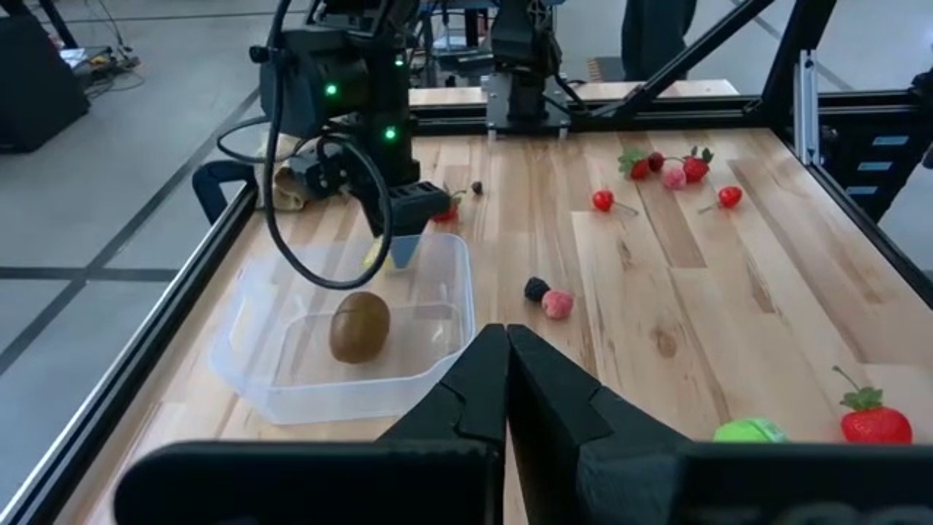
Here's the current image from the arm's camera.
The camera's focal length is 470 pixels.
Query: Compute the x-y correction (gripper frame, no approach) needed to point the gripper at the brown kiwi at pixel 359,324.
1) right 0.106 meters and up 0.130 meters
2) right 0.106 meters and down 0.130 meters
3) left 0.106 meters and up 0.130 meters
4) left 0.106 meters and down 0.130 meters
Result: 4
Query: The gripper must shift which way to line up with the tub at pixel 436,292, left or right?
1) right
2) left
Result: 2
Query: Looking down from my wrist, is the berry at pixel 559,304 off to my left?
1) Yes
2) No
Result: 2
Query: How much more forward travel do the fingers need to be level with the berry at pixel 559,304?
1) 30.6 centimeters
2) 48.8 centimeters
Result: 1
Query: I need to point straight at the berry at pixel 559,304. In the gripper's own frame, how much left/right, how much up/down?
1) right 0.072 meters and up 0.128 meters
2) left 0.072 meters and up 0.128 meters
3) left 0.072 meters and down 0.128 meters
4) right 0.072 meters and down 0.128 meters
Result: 4
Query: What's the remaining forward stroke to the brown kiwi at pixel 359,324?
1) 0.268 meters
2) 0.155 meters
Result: 1
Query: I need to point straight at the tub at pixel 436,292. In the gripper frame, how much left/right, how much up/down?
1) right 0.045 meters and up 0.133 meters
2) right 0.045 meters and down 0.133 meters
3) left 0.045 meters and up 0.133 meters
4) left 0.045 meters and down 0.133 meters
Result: 4
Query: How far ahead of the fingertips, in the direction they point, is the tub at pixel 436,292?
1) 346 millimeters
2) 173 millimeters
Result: 1
